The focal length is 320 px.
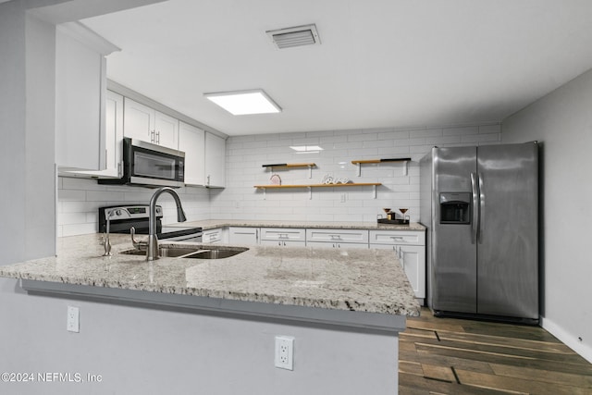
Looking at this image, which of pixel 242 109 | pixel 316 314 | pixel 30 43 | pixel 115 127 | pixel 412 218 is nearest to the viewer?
pixel 316 314

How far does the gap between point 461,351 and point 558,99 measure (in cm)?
227

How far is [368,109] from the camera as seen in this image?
3.44 meters

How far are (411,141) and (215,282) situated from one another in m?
3.69

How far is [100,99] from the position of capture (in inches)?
77.0

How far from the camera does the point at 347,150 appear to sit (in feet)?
14.5

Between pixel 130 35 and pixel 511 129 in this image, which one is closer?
pixel 130 35

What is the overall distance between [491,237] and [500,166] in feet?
2.27

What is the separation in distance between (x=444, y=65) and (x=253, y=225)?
2666mm

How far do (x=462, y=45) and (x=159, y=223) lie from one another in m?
3.26

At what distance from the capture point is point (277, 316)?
112 centimetres

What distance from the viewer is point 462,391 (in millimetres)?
1994

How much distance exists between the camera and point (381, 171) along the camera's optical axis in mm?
4281

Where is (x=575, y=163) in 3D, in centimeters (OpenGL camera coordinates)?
(220, 27, -253)

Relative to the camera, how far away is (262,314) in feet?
3.72

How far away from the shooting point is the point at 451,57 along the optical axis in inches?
86.0

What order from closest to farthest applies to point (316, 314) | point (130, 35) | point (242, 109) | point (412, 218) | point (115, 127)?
point (316, 314) < point (130, 35) < point (115, 127) < point (242, 109) < point (412, 218)

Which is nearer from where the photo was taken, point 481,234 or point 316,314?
point 316,314

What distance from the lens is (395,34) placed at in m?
1.89

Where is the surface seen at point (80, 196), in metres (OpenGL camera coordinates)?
(-1.87, 0.01, -2.77)

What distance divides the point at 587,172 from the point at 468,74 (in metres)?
1.14

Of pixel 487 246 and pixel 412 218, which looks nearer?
pixel 487 246

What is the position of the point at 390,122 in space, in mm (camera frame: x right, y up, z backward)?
(1176, 929, -3984)
